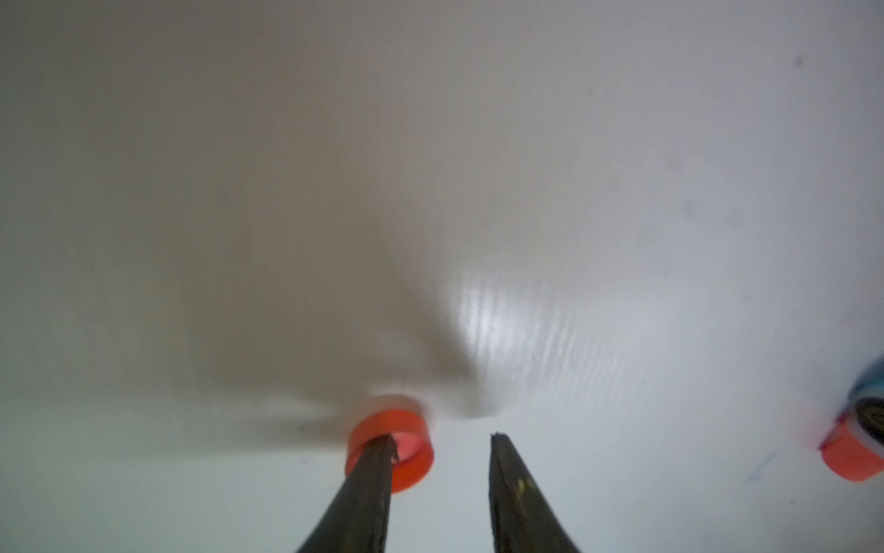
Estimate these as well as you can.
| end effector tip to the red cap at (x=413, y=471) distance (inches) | 0.5 |
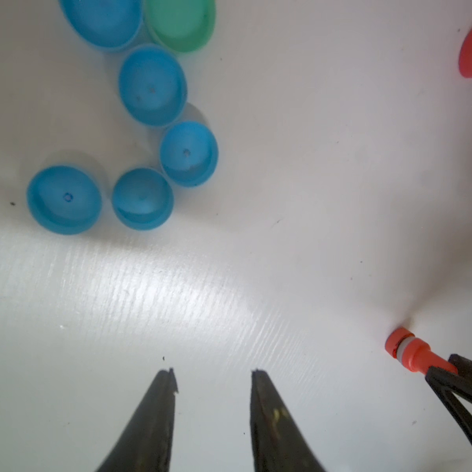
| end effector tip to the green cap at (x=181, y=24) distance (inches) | 4.9 |
